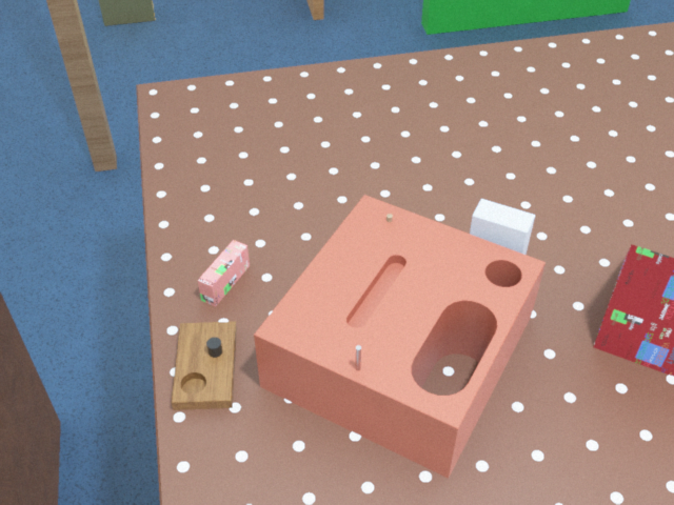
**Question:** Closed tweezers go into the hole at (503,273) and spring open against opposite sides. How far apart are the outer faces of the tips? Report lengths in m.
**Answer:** 0.033

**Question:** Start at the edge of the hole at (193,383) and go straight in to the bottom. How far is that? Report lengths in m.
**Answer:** 0.010

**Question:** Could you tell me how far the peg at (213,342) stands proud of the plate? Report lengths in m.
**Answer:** 0.014

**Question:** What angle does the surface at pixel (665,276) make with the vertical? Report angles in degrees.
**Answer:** 0

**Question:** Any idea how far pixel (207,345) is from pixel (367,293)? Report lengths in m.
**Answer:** 0.154

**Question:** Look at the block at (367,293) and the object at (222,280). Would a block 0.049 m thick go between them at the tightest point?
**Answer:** yep

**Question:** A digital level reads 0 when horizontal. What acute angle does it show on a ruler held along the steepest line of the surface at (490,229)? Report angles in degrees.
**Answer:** 90

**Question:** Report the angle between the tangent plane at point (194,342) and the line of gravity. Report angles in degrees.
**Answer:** 90

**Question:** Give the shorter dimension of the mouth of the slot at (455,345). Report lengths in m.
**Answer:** 0.049

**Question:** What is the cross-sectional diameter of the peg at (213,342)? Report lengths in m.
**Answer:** 0.013

